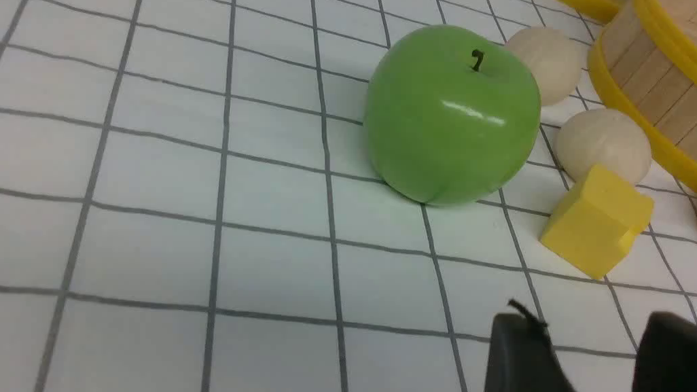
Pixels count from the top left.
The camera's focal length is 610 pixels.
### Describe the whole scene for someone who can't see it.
A white surface with a grid of dark lines holds a green apple, a yellow block and two pale, rounded objects. Part of a round item with a yellow rim and a wood-like surface shows in the top right corner. Dark gripper fingers reach in from the bottom right.

### How far is the spot at 371,49 from where the picture was taken? I need it in cm.
36.0 cm

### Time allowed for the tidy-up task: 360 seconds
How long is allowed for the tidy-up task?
The tidy-up task is allowed 360 seconds.

### Identify the one closer to the camera: the spot at 26,93 or the cream buns located at 603,145.
The spot at 26,93

### farther from camera: the spot at 291,136 than the spot at 231,232? Yes or no?
Yes

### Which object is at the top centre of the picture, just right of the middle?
A green apple, likely a toy

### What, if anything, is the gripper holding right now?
The gripper doesn't appear to be holding anything.

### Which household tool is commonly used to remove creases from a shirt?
An iron

